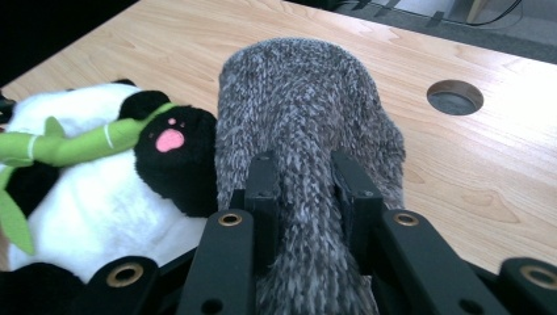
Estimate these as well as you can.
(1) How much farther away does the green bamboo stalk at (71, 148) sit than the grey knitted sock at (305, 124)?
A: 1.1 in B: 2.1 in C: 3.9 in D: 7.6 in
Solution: B
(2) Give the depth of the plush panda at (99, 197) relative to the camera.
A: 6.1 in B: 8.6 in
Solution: A
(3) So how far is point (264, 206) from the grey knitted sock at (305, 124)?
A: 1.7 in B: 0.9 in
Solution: A
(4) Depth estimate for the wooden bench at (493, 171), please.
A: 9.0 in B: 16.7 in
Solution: A
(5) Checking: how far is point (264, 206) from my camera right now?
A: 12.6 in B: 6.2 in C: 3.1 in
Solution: C
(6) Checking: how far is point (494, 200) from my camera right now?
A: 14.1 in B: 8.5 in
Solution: B
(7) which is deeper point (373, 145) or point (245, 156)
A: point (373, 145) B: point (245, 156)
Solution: A
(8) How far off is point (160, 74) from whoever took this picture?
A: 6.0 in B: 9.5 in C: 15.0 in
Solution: C
